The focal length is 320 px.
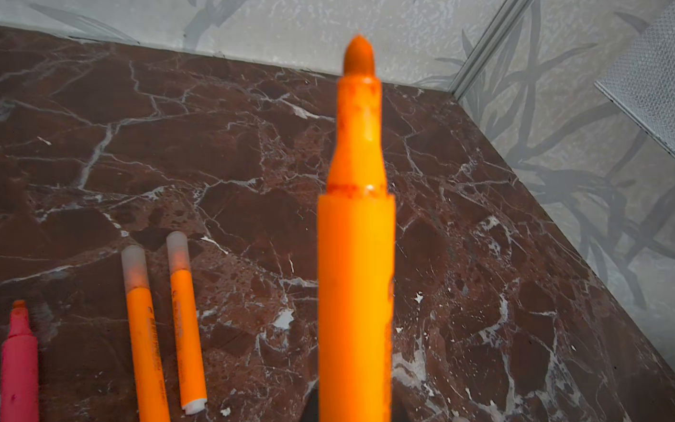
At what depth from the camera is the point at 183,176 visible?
0.335m

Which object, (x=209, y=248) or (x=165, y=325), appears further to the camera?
(x=209, y=248)

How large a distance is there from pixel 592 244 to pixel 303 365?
0.635m

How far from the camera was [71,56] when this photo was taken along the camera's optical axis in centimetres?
37.3

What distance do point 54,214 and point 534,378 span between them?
1.616 ft

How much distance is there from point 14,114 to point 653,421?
77.8 centimetres

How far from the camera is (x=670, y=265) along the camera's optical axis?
51.5 centimetres

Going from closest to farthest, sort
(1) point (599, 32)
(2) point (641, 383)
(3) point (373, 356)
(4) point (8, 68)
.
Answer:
(3) point (373, 356), (4) point (8, 68), (2) point (641, 383), (1) point (599, 32)

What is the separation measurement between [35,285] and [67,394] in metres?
0.078

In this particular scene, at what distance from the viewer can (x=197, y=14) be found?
0.465 m

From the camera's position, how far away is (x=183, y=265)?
0.884 ft

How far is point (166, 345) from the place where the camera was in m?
0.243

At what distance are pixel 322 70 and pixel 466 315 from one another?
1.532 ft

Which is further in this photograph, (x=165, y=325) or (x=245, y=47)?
(x=245, y=47)

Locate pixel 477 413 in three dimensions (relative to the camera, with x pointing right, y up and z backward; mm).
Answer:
(137, -185, -300)

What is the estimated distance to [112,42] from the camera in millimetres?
411

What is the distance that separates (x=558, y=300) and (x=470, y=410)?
25.7cm

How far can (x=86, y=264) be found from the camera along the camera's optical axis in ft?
0.839

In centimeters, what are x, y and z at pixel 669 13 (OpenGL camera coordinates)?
(48.8, 27.1, -45.2)

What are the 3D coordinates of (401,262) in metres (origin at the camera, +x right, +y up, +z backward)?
(0.077, -0.058, -0.380)

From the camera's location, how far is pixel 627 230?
1.836 feet

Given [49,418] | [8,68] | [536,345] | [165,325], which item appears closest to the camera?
[49,418]
